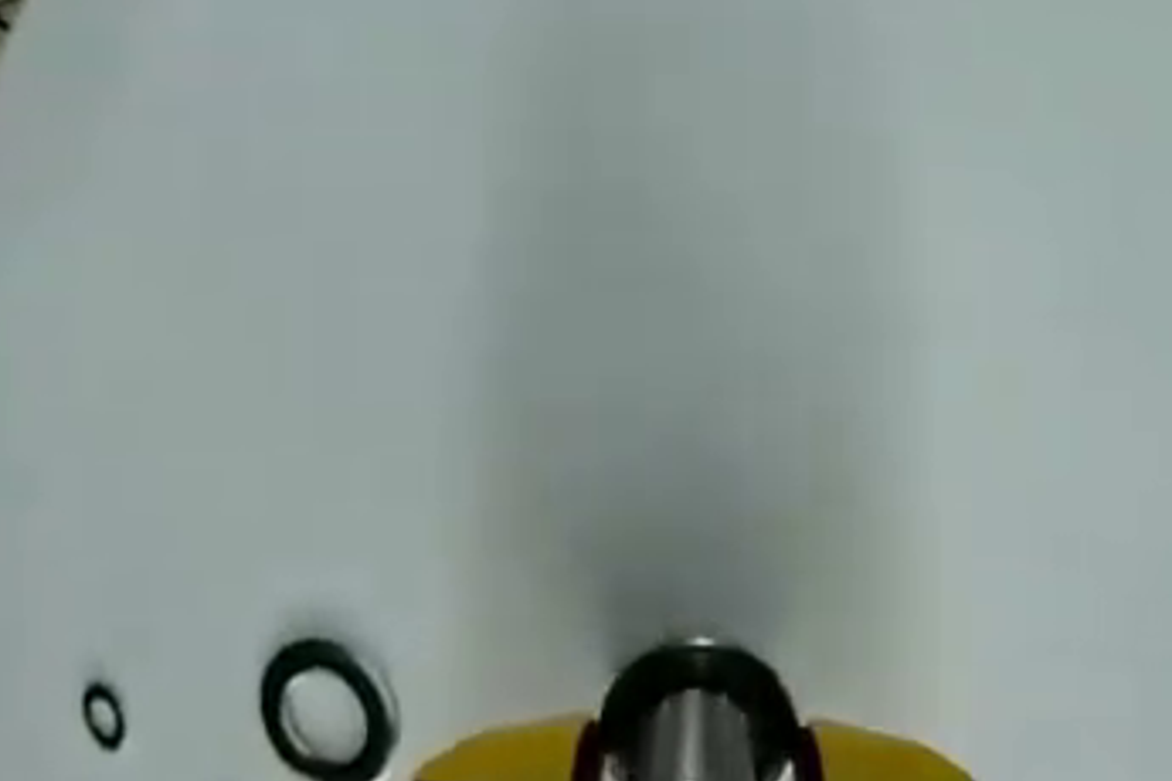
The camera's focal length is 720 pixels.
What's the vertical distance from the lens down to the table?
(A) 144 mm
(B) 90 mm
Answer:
A
